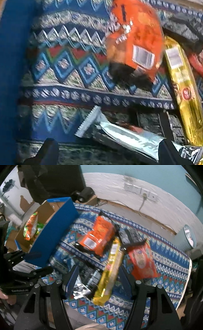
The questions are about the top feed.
Input: How far back from the lens is the silver wrapper at pixel 123,134? Reply in plain English.
Output: Close to 19.0 cm.
Input: How far back from the lens is the orange bag at pixel 135,38? Reply in plain English.
Output: Close to 21.7 cm.
Input: How far back from the lens is the tabletop at pixel 62,79? Reply in plain English.
Output: Close to 22.9 cm.
Input: How far back from the lens is the cardboard box at pixel 1,61? Reply in plain English.
Output: Close to 15.6 cm.
